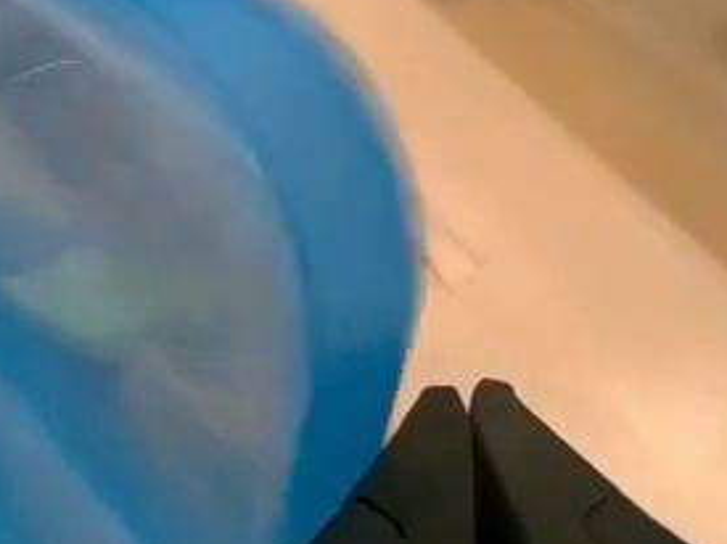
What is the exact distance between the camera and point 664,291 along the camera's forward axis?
21.5cm

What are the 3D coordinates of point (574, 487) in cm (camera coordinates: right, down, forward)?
(1.9, 1.9, 7.6)

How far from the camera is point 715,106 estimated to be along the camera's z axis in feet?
0.776

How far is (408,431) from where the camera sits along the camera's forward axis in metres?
0.088

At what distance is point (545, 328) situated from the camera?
0.218 meters

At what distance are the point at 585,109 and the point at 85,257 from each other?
145 millimetres

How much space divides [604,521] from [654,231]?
0.167 m

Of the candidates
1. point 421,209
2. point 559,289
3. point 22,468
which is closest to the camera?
point 22,468

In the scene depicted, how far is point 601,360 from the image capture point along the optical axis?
0.690 ft

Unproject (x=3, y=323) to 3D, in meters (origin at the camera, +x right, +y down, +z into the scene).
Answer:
(-0.094, 0.013, 0.223)

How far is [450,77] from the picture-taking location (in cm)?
26.4

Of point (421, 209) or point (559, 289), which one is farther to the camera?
point (421, 209)

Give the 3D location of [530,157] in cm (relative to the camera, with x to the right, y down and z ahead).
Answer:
(4.7, -3.3, 24.4)

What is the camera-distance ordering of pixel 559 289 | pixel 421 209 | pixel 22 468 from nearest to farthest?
pixel 22 468, pixel 559 289, pixel 421 209

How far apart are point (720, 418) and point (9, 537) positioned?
164mm

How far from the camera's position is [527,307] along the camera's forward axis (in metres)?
0.222

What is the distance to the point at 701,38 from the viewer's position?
0.814ft

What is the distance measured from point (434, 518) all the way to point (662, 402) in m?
0.147

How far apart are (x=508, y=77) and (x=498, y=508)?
0.662ft

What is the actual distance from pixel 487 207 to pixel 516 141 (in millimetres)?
23

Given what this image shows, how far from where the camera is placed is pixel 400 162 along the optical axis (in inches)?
9.96

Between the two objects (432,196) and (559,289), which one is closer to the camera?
(559,289)
